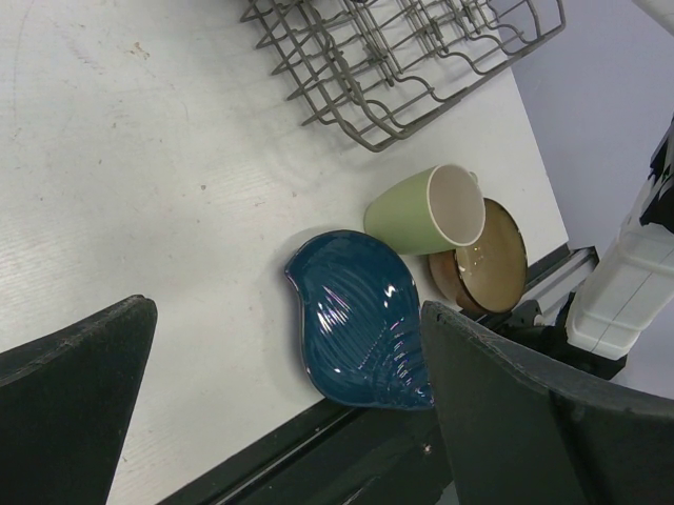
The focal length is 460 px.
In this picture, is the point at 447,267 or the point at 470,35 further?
the point at 470,35

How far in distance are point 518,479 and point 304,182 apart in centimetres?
39.9

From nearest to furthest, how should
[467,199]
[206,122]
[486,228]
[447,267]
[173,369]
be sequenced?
[173,369], [206,122], [467,199], [447,267], [486,228]

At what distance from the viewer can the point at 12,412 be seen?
0.241 ft

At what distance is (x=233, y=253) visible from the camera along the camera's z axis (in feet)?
1.316

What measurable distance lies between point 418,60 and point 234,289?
0.390 m

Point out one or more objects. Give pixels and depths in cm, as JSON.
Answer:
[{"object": "blue dish", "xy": [356, 317], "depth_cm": 43.4}]

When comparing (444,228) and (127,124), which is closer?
(127,124)

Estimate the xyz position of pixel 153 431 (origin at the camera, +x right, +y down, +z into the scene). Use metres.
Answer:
(-0.141, 0.138, 0.336)

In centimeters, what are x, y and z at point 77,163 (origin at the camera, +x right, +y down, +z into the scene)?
(-19.9, -6.8, 33.4)

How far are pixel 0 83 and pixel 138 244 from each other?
15.1 cm

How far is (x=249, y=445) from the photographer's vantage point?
38.2cm

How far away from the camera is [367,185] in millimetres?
511

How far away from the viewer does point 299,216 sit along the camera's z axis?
451mm

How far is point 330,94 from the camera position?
498mm

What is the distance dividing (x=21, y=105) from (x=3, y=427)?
332mm

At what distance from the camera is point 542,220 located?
721mm

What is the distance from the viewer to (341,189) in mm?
489
